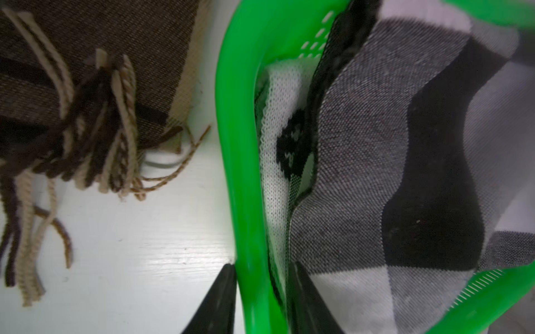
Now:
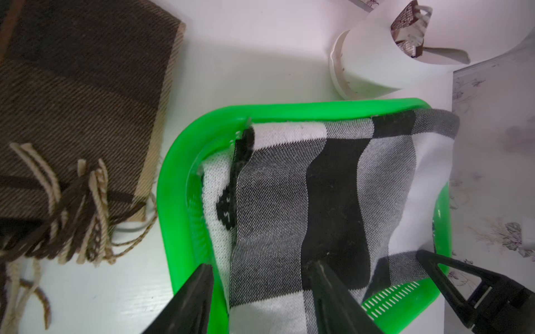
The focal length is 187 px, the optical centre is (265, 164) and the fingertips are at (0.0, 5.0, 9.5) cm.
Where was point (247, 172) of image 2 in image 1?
[341, 85]
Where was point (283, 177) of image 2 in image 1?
[381, 104]
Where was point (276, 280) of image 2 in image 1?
[350, 248]
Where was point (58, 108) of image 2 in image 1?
out of view
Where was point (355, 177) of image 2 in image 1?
[462, 123]
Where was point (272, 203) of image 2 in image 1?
[364, 140]
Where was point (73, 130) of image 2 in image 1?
[89, 8]
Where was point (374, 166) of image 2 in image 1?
[490, 109]
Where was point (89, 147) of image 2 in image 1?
[111, 38]
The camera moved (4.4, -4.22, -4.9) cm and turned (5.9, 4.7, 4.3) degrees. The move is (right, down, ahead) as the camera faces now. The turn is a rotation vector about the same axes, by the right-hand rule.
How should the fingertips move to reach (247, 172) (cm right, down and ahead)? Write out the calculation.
Same point in image 1: (341, 85)
Lens distortion: small
Corrected for the turn = (341, 85) rotated by (-5.9, -4.7, -4.3) degrees = (316, 104)
Disparity in x = 316 - 247 = 69 px
Pixels from centre = 316 - 265 = 51 px
Depth = (focal length * move right - pixels from centre * move ahead) / disparity = (187 * 4.4 - 51 * (-4.9)) / 69 = (822.8 - (-249.9)) / 69 = 1072.7 / 69 = 15.5 cm
Right of the camera = (x - centre x) * depth / focal length = (247 - 265) * 15.5 / 187 = -1.5 cm
Down from the camera = (y - centre y) * depth / focal length = (172 - 164) * 15.5 / 187 = 0.7 cm
Offset = (right, down, depth) - fingertips = (-1.5, 0.7, 15.5) - (0.0, 5.0, 9.5) = (-1.5, -4.3, 6.0) cm
Would closing now pinch that exact spot? no
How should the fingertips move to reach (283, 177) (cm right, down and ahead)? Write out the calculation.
Same point in image 1: (381, 104)
Lens distortion: small
Corrected for the turn = (381, 104) rotated by (-5.9, -4.7, -4.3) degrees = (354, 119)
Disparity in x = 354 - 283 = 71 px
Pixels from centre = 354 - 265 = 89 px
Depth = (focal length * move right - pixels from centre * move ahead) / disparity = (187 * 4.4 - 89 * (-4.9)) / 71 = (822.8 - (-436.1)) / 71 = 1258.9 / 71 = 17.7 cm
Right of the camera = (x - centre x) * depth / focal length = (283 - 265) * 17.7 / 187 = 1.7 cm
Down from the camera = (y - centre y) * depth / focal length = (177 - 164) * 17.7 / 187 = 1.2 cm
Offset = (right, down, depth) - fingertips = (1.7, 1.2, 17.7) - (0.0, 5.0, 9.5) = (1.7, -3.8, 8.2) cm
Would closing now pinch that exact spot? no
